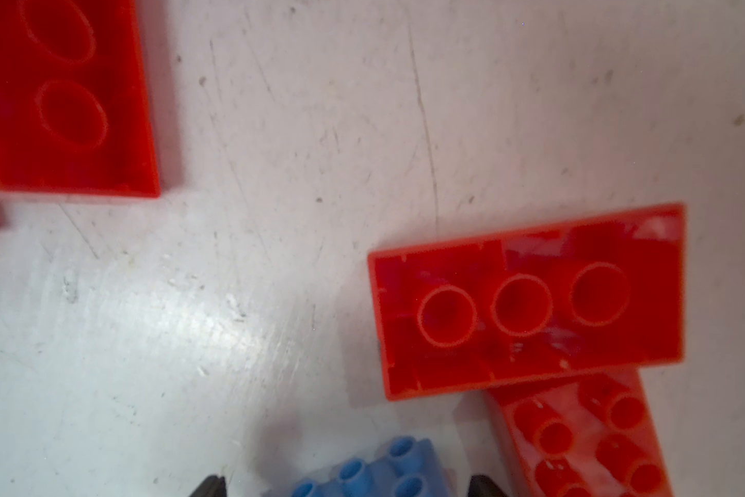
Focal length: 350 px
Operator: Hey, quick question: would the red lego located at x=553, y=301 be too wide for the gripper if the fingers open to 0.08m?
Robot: no
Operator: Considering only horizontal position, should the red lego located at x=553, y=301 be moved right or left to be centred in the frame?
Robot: left
